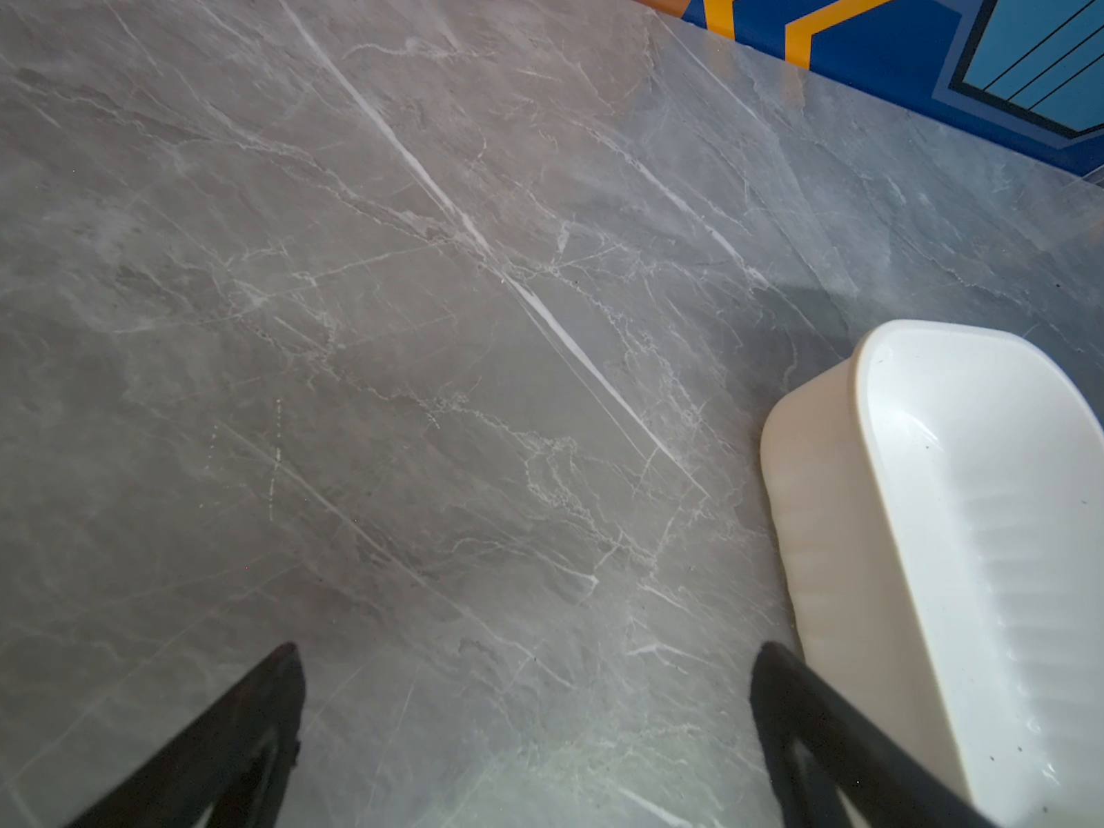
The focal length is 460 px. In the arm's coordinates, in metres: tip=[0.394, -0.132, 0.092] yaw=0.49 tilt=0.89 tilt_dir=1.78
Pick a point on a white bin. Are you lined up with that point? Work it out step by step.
White bin: pixel (991, 619)
Where the gripper would land if it went straight down: (458, 645)
Gap right in the picture: about 0.292 m
Gap up in the picture: about 0.004 m
Picture right, in the arm's axes = (cos(yaw), sin(yaw)) = (cos(0.49), sin(0.49)) = (0.882, 0.471)
Picture up, in the arm's axes = (-sin(yaw), cos(yaw)) = (-0.471, 0.882)
Move = gap right * picture right + gap up * picture up = 0.292 * (0.882, 0.471) + 0.004 * (-0.471, 0.882) = (0.256, 0.141) m
Target = tip + move = (0.394, -0.132) + (0.256, 0.141) = (0.650, 0.009) m
Distance to move = sqrt(0.256^2 + 0.141^2) = 0.292 m
Lined up (within 0.02 m)? 0.292 >= 0.02, so no
